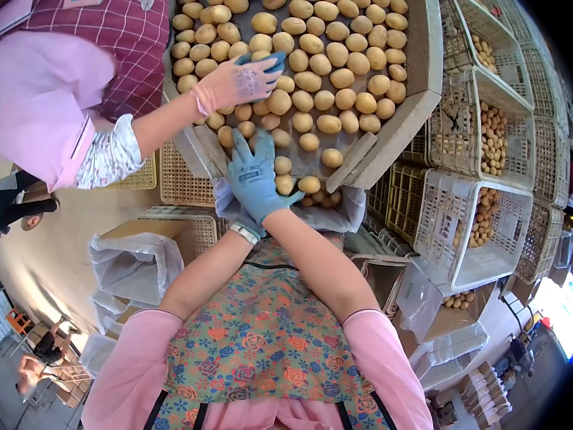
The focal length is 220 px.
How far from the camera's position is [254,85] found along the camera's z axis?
30.6cm

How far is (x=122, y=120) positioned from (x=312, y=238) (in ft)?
1.26

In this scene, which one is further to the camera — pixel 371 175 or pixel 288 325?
pixel 371 175

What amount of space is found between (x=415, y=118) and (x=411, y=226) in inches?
24.93

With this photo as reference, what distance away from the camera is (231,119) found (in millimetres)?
475

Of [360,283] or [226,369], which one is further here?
[360,283]

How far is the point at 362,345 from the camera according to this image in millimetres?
248

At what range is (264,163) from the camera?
0.44 metres

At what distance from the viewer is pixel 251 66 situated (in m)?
0.28

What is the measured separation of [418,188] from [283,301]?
0.76 meters

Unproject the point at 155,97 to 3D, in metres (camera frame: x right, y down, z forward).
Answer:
(-0.243, -0.231, 0.326)

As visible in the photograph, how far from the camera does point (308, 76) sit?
38.1cm

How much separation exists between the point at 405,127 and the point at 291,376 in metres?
0.44

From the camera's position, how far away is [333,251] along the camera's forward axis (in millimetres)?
379

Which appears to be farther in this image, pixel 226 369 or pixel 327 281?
pixel 327 281

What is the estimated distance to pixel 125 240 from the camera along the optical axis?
0.76 m

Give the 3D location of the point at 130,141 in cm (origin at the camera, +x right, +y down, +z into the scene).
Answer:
(-22.8, -11.3, 25.7)

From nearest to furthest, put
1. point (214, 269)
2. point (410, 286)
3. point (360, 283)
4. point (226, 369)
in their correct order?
point (226, 369) < point (360, 283) < point (214, 269) < point (410, 286)

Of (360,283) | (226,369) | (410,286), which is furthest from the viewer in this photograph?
(410,286)

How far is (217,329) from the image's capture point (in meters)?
0.26

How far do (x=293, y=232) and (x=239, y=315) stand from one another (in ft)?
0.58

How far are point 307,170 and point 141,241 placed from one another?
0.73m

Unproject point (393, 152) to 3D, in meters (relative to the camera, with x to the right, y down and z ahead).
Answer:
(0.214, -0.121, 0.391)
